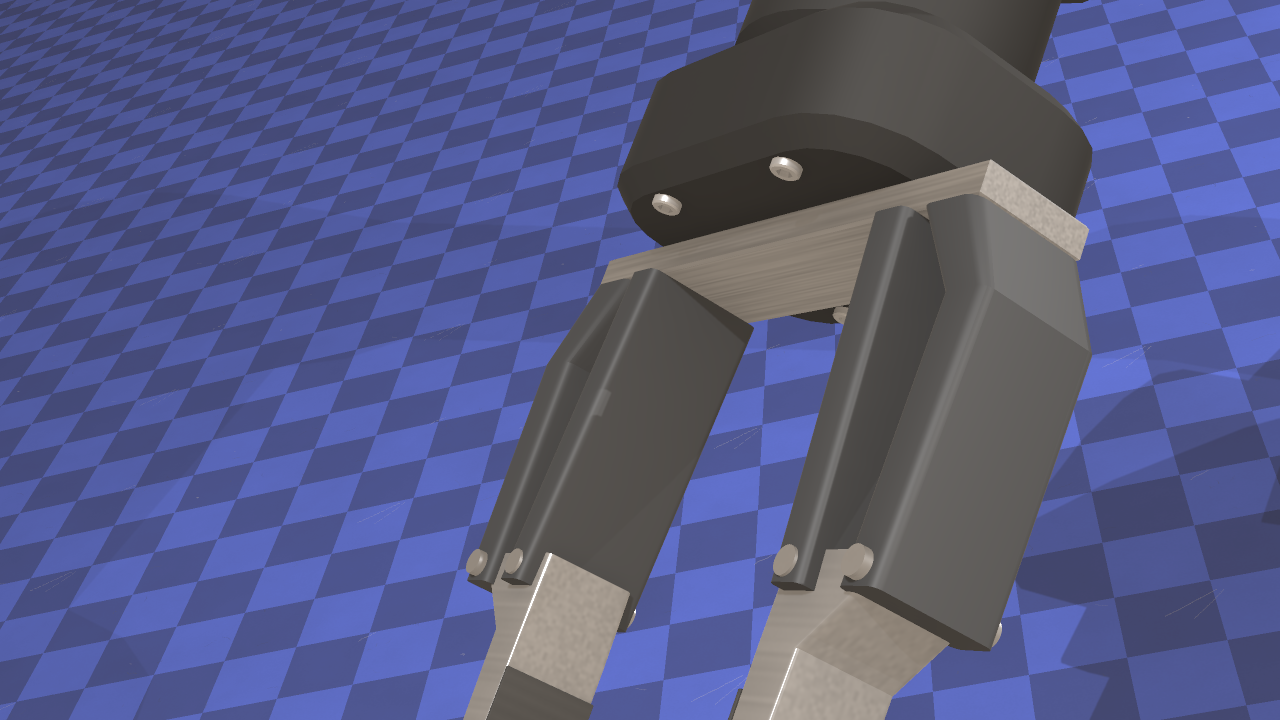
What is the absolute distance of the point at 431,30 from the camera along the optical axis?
60.66 inches

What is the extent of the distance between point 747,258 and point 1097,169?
27.85 inches

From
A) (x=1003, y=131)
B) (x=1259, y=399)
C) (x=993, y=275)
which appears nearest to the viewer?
(x=993, y=275)

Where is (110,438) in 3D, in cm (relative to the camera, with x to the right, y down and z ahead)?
(-29.2, 4.3, 105.6)

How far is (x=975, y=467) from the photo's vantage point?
9.81 inches

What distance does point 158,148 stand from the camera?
1485mm

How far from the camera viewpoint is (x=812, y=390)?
87.6 centimetres

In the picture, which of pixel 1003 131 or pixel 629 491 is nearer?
pixel 1003 131

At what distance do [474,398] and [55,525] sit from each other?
0.747 feet

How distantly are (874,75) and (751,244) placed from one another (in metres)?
0.04

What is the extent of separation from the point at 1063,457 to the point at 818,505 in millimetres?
536

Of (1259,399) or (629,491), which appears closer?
(629,491)

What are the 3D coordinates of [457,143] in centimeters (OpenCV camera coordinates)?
(-12.4, -14.7, 129.7)

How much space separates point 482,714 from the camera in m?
0.31

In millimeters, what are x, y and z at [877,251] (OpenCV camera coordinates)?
(34, -16, 275)

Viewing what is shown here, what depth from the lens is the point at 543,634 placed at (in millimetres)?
319

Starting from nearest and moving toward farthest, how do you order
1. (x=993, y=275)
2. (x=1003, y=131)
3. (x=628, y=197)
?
1. (x=993, y=275)
2. (x=1003, y=131)
3. (x=628, y=197)

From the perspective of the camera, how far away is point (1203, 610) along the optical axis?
2.193ft

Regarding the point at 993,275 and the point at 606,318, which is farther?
the point at 606,318

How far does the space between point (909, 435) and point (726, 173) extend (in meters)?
0.07

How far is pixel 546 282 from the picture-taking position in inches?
41.83

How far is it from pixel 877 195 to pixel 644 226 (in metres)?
0.06

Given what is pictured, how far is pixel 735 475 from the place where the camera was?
0.83 m
